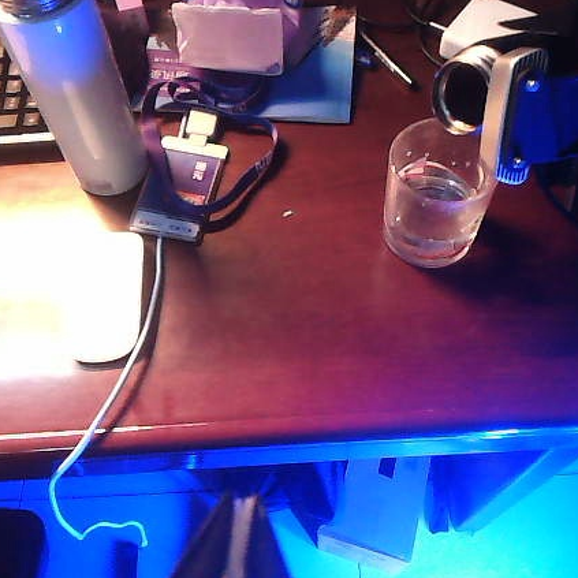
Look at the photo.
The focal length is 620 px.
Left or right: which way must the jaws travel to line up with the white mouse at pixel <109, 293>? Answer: Left
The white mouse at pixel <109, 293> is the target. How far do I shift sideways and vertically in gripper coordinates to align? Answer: 5.7 in left; 7.1 in down
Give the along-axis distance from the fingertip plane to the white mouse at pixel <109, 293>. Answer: 13.5 in
